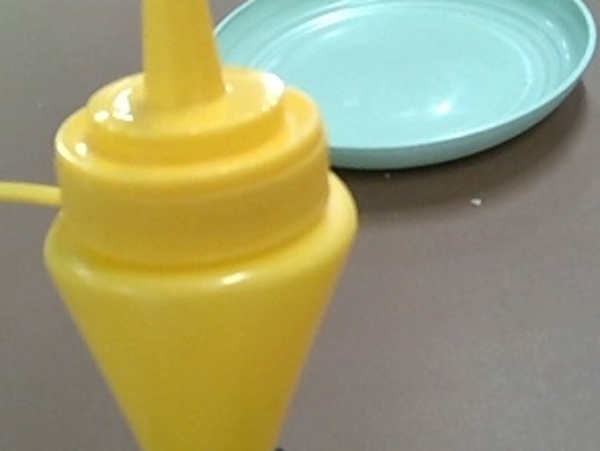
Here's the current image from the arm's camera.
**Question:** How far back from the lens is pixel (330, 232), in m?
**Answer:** 0.105

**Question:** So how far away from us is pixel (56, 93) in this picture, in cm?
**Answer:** 45.8

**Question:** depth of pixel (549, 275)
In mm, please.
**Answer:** 296

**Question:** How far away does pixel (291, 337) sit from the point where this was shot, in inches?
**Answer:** 4.2

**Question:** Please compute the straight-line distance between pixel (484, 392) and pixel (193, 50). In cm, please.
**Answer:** 19.6

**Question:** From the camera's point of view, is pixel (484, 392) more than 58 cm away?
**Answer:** nope

